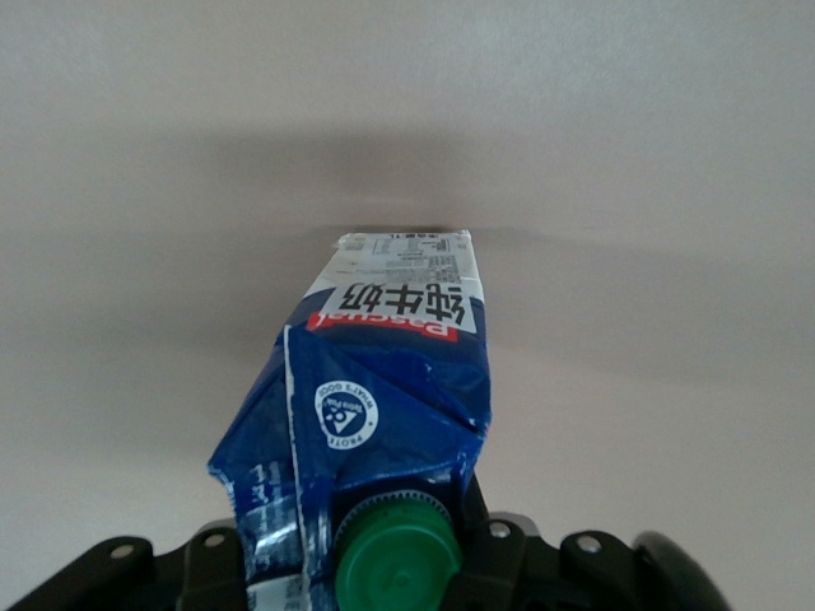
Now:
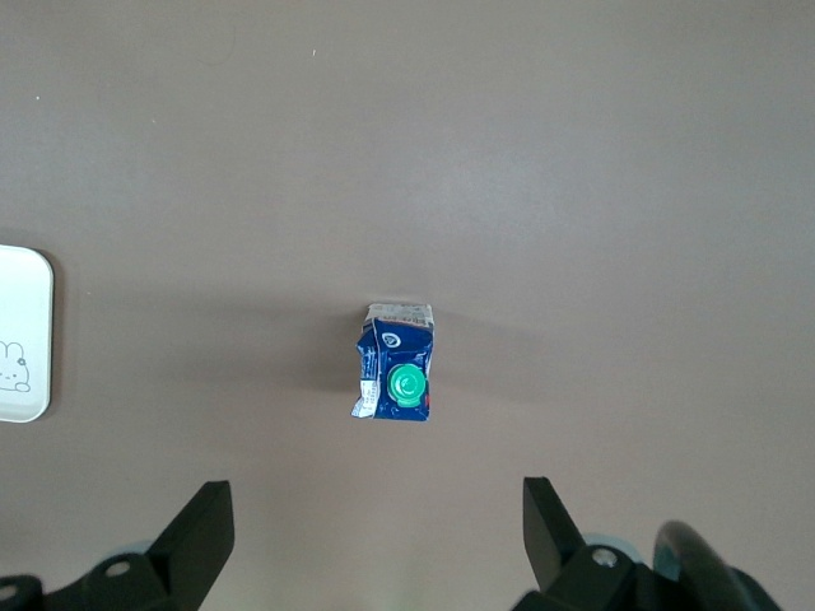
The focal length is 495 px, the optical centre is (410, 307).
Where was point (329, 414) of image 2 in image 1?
hidden
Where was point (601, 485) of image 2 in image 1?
[782, 523]
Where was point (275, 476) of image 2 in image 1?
hidden
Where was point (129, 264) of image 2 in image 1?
out of view
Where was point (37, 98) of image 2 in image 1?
out of view
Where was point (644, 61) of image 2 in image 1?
out of view
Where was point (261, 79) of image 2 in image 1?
out of view
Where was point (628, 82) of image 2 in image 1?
out of view
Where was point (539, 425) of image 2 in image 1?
[689, 439]
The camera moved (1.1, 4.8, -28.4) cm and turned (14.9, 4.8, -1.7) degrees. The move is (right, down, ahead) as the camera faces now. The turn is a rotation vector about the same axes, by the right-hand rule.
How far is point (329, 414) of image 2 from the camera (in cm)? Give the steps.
In image 1: hidden, so can't triangulate
Depth ≈ 62.6 cm
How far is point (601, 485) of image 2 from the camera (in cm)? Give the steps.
In image 1: (782, 523)
Lens distortion: small
Corrected for the turn = (782, 523) rotated by (-14.9, -4.8, 1.7) degrees = (766, 692)
Shift in y = 692 - 485 = 207 px
Pixels from centre = 692 - 307 = 385 px
Depth = (focal length * move down - pixels from centre * move ahead) / shift = (495 * 4.8 - 385 * (-28.4)) / 207 = (2376 - (-10934)) / 207 = 13310 / 207 = 64.3 cm
